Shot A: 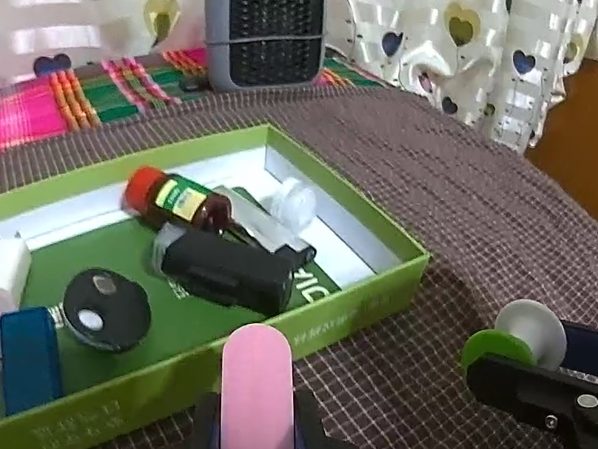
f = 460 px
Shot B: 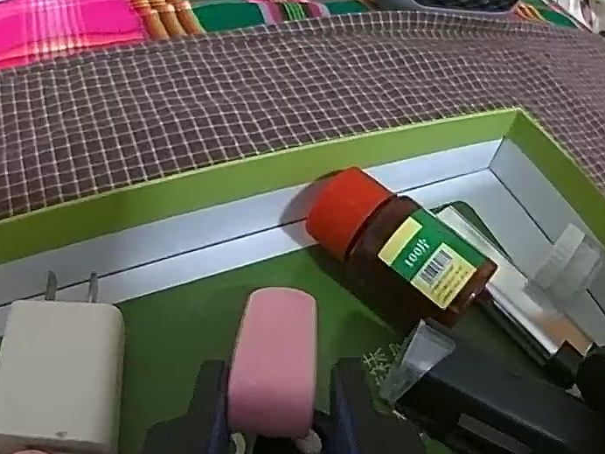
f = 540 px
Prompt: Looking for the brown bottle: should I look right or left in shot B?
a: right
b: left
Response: a: right

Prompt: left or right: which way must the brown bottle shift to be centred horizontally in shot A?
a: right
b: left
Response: a: right

